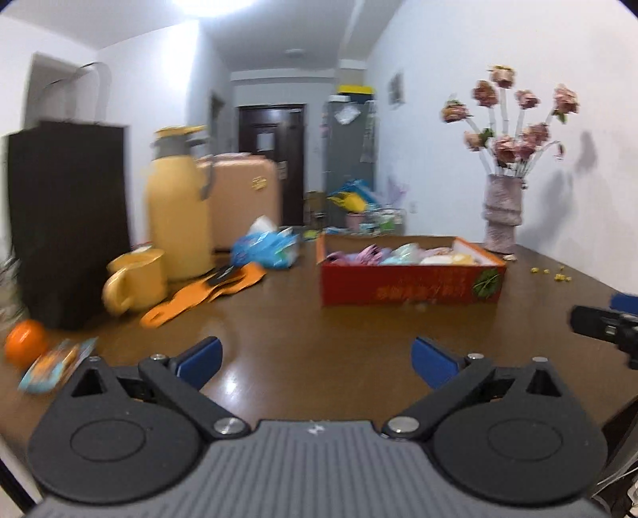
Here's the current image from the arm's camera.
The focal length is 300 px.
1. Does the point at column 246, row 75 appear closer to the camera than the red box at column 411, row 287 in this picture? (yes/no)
No.
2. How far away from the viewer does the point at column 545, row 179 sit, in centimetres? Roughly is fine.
Maybe 76 centimetres.
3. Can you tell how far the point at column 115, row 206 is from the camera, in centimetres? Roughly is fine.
Its depth is about 45 centimetres.
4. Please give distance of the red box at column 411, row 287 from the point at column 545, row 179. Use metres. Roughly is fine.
approx 0.77 metres
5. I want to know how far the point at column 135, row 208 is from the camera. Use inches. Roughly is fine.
Roughly 103 inches from the viewpoint.
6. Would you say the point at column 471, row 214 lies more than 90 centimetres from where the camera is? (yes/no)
Yes.
